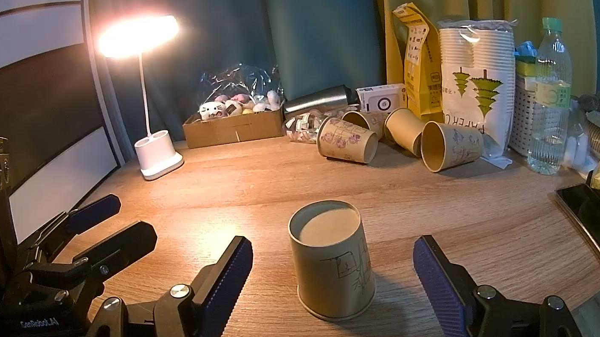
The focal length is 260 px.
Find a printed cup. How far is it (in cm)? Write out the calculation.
Location: (342, 140)
Opposite edges: (316, 135), (377, 145)
Apparent size = sqrt((377 - 316)^2 + (145 - 135)^2) = 62 px
Actual size: about 10.1 cm
Depth = focal length * actual size / apparent size = 260 * 10.1 / 62 = 42.4 cm
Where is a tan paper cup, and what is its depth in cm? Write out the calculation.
Location: (335, 280)
Opposite edges: (294, 265), (368, 255)
Apparent size = sqrt((368 - 294)^2 + (265 - 255)^2) = 75 px
Actual size: about 5.6 cm
Depth = focal length * actual size / apparent size = 260 * 5.6 / 75 = 19.4 cm
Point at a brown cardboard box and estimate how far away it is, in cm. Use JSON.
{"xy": [257, 124], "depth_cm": 58.0}
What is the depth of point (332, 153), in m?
0.434
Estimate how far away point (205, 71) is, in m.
0.594
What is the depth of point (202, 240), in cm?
29.9
